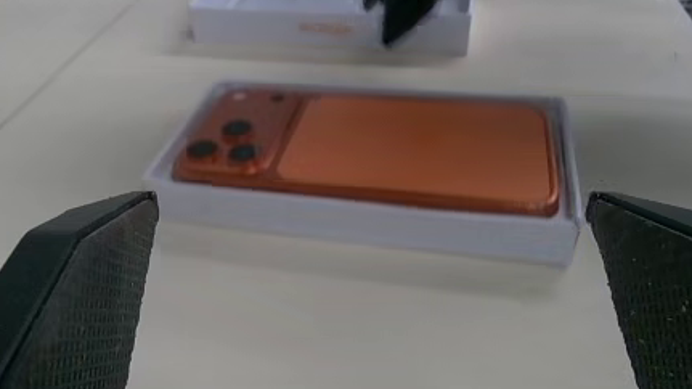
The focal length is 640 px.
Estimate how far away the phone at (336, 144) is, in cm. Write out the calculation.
Actual size ≈ 15.5 cm
Endpoints: (189, 135), (557, 160)
Size in pixels = sqrt((557 - 189)^2 + (160 - 135)^2) = 369 px
Depth = focal length * actual size / size in pixels = 640 * 15.5 / 369 = 26.9 cm
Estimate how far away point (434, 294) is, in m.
0.225
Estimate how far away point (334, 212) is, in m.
0.246
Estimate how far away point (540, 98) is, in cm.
29.2
